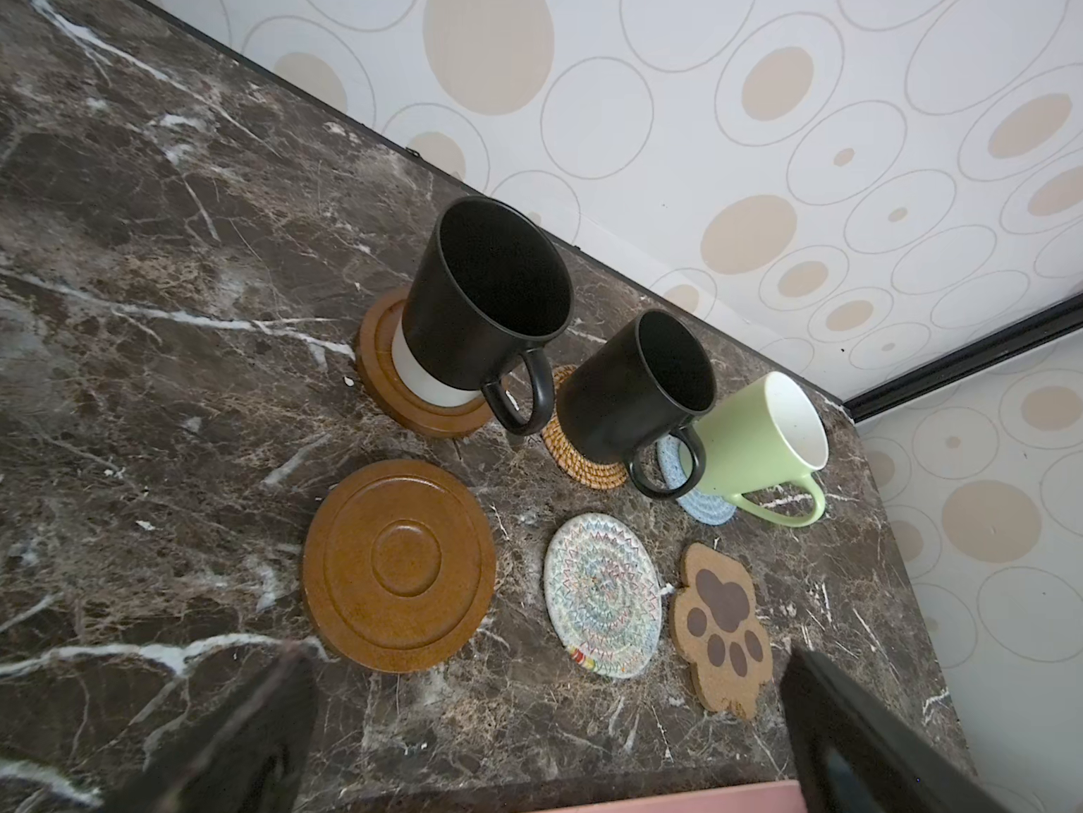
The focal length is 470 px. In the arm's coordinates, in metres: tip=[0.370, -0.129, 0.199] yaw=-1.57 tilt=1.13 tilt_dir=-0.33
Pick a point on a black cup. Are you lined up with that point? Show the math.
Black cup: at (634, 396)
Where the gripper would land, going straight down: (321, 715)
Error right in the image: about 0.142 m
Error up in the image: about 0.173 m
Image right, in the arm's axes = (cos(yaw), sin(yaw)) = (cos(-1.57), sin(-1.57)) = (0.001, -1.000)
Image up, in the arm's axes = (-sin(yaw), cos(yaw)) = (1.000, 0.001)
Move = error right * image right + error up * image up = 0.142 * (0.001, -1.000) + 0.173 * (1.000, 0.001) = (0.173, -0.142) m
Target = tip + move = (0.370, -0.129) + (0.173, -0.142) = (0.543, -0.271) m
Length of the move = sqrt(0.173^2 + (-0.142)^2) = 0.224 m
Lined up (within 0.02 m)? 0.224 >= 0.02, so no
